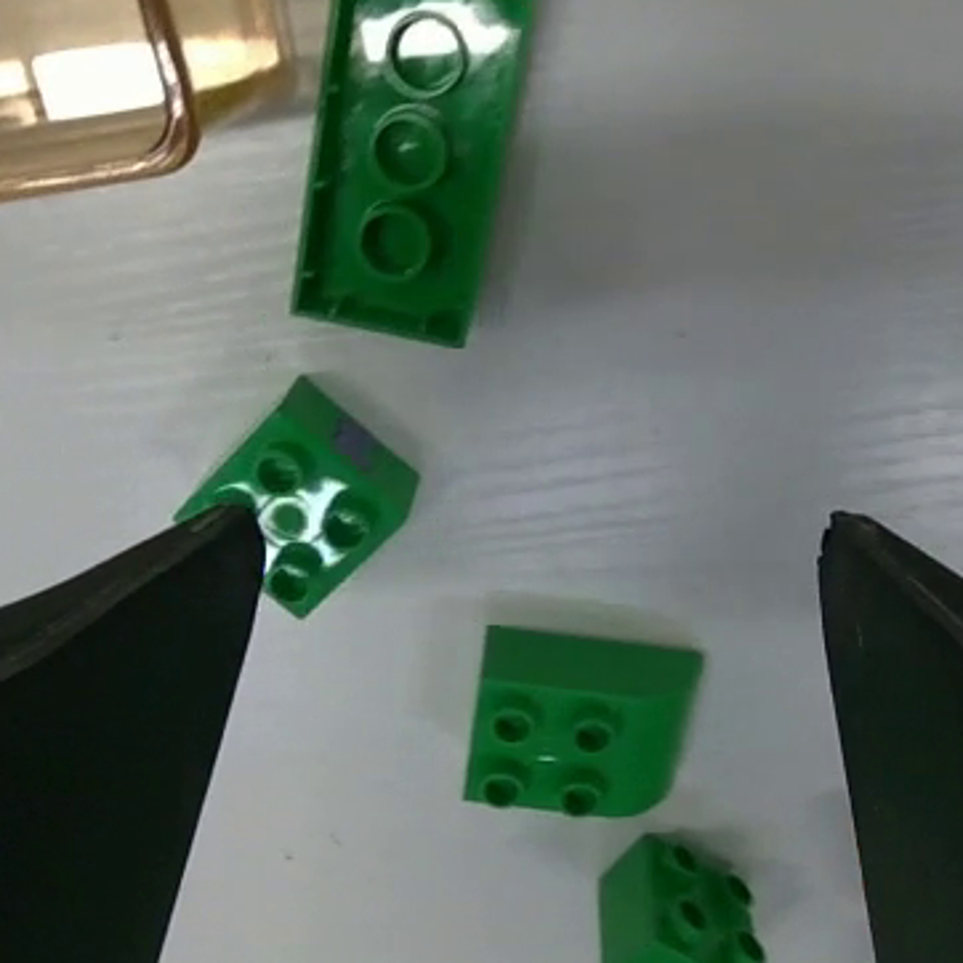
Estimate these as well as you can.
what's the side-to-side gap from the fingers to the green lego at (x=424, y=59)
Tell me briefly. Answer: 0.018 meters left, more or less.
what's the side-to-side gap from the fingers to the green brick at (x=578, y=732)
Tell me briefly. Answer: 0.009 meters right, more or less.
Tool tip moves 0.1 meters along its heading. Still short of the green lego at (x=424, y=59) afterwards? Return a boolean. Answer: False
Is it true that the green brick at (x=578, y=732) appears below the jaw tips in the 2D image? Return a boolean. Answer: True.
